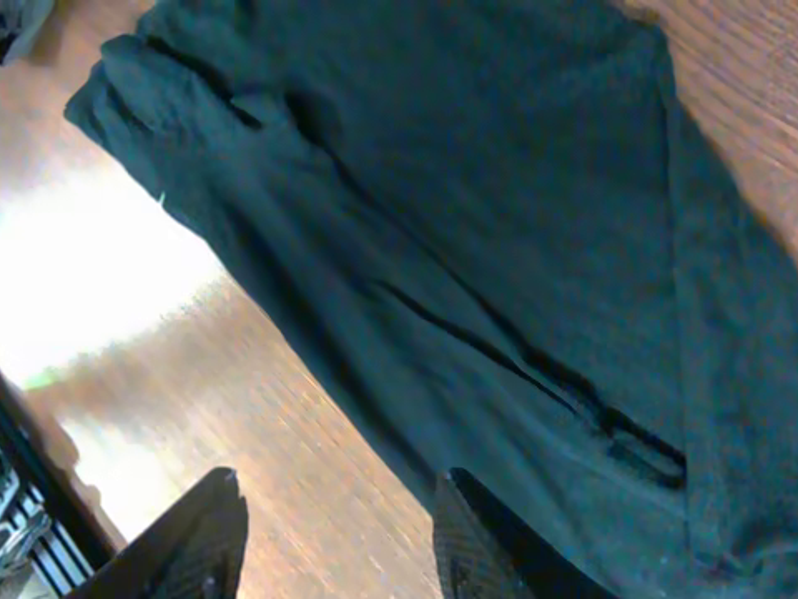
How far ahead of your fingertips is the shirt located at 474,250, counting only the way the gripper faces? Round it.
Approx. 8 inches.
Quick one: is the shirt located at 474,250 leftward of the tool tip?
no
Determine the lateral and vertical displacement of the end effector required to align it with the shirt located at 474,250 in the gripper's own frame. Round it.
3 inches right / 1 inch down.
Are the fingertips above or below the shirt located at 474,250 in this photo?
In the photo, the fingertips are below the shirt located at 474,250.
